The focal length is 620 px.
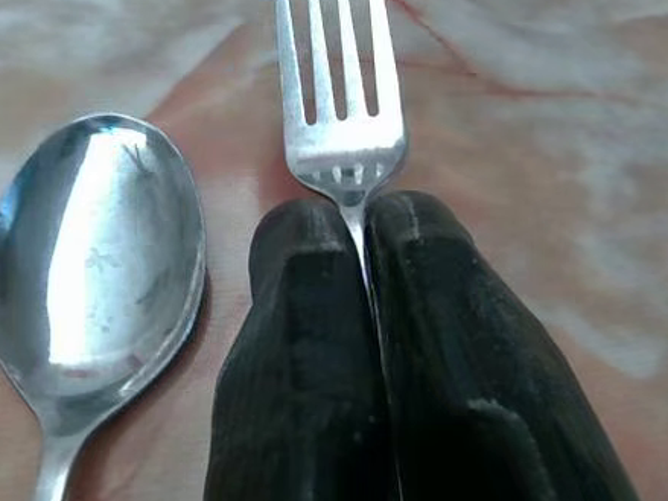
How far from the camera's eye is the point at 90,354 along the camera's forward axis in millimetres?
99

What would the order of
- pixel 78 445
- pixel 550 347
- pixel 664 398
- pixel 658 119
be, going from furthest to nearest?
pixel 658 119
pixel 664 398
pixel 78 445
pixel 550 347

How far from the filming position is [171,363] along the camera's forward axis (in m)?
0.113

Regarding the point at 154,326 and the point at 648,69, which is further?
the point at 648,69

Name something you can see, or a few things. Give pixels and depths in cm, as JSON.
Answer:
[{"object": "fork", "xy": [346, 148], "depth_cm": 13.3}]

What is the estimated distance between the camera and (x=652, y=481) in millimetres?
112

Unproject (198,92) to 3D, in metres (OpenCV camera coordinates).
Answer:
(-0.036, -0.042, 0.160)

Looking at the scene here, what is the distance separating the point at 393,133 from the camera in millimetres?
135

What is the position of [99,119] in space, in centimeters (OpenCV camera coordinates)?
(-4.8, -2.7, 12.1)

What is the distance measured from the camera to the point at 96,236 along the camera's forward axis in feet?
0.345

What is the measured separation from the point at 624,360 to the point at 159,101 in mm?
123

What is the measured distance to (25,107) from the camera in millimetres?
153

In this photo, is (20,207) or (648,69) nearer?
(20,207)

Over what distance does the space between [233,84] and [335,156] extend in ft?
0.154

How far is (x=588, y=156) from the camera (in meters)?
0.159

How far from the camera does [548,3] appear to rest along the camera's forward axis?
0.662ft

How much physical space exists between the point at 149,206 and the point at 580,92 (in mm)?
125

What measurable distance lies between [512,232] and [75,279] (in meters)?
0.094
